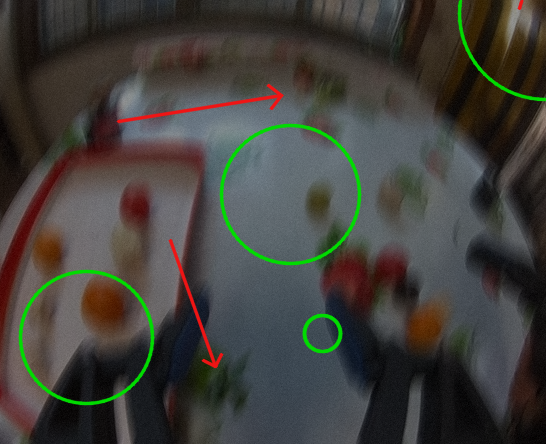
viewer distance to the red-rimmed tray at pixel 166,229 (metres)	0.198
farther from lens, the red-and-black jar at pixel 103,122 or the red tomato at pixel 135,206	red-and-black jar
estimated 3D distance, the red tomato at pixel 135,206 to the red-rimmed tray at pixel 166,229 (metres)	0.037
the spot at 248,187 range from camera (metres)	0.249
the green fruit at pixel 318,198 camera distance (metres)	0.226
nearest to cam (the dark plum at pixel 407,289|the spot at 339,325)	spot at 339,325
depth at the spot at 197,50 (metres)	0.371
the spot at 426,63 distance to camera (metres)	0.930
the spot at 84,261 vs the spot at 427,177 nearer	spot at 84,261
